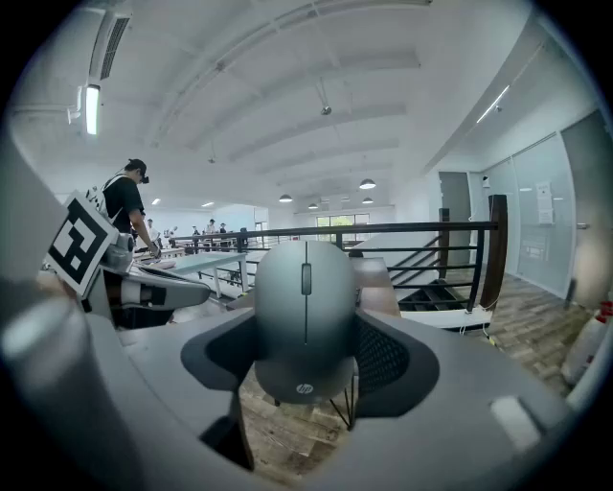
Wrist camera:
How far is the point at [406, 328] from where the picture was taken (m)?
0.05 meters.
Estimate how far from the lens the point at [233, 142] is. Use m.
3.32 meters.
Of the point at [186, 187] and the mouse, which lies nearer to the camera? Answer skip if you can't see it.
The mouse.
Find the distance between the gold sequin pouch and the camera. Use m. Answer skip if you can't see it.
skip
